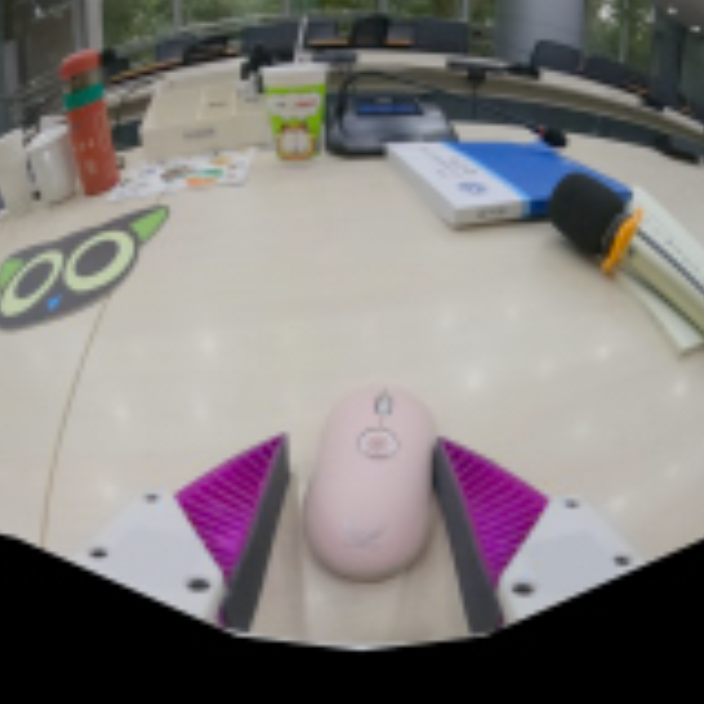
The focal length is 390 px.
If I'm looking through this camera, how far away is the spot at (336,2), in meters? About 3.356 meters.
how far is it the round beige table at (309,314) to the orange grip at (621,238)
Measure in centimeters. About 27.7 centimeters.
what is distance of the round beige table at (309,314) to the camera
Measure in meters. About 0.281 meters.
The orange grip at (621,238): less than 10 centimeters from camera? No.
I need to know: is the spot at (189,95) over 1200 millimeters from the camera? No.
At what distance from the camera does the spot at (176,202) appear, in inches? About 16.1 inches.
